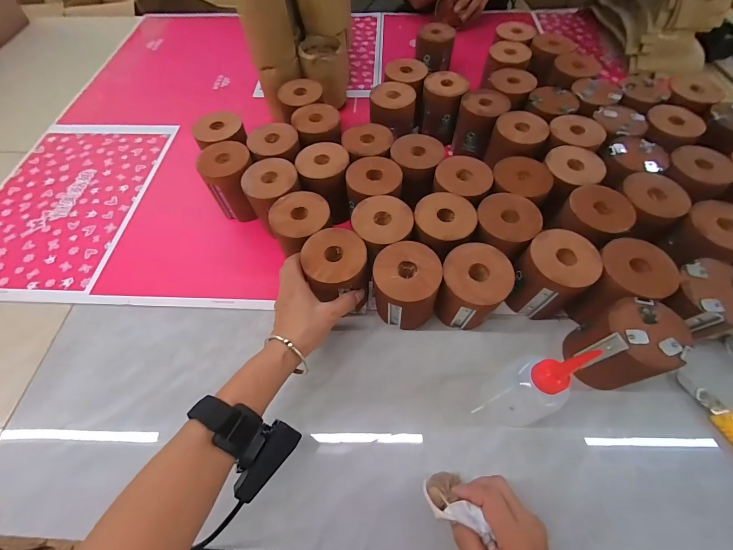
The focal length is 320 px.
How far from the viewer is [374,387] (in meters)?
0.41

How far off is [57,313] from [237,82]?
630 mm

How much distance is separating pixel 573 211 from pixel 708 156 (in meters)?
0.23

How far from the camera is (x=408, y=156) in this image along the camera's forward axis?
0.47 meters

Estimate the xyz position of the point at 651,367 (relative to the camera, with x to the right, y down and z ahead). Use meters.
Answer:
(0.284, 0.092, 0.321)

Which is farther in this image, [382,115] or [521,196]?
[382,115]

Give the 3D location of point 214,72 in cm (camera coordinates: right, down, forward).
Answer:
(-38.5, -51.4, 81.7)

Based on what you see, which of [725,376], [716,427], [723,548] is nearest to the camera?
[723,548]

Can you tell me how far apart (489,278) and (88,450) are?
1.622ft

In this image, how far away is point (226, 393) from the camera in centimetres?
28.9

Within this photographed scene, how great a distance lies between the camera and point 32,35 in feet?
3.36

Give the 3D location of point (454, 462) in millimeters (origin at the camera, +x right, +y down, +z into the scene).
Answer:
(99, 212, 362)

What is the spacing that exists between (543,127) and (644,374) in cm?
36.9

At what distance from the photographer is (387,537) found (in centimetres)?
32.7

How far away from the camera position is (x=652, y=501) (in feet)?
1.13

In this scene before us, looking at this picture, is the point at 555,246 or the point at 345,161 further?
the point at 345,161

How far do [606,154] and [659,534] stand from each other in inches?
18.61

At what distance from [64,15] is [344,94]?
51.06 inches

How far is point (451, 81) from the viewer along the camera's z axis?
0.57m

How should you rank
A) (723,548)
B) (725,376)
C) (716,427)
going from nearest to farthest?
(723,548) < (716,427) < (725,376)

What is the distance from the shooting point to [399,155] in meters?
0.47

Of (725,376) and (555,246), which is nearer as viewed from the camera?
(555,246)

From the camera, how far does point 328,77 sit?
636mm
